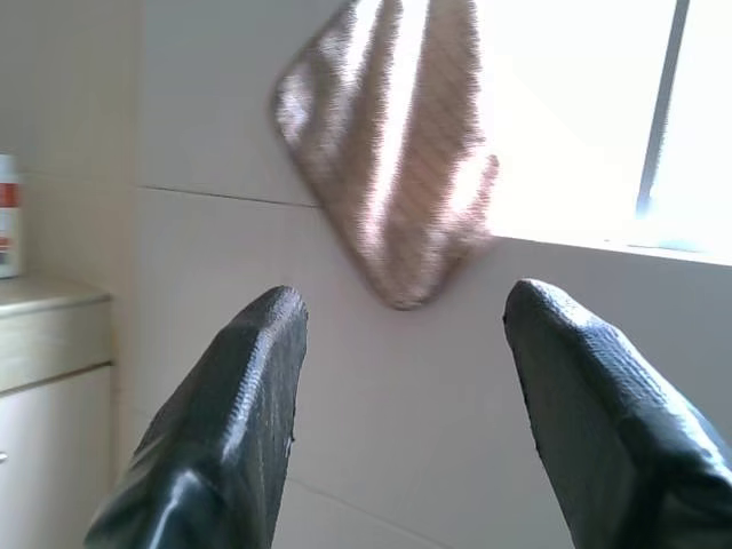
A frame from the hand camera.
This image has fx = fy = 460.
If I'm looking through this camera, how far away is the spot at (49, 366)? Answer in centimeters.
48.8 cm

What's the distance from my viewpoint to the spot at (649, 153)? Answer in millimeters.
346 mm

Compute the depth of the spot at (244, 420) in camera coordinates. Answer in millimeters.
59 mm

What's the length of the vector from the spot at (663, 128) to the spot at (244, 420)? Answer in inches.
15.3 in

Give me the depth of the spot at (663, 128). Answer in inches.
13.4 in

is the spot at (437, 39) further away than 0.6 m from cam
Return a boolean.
false

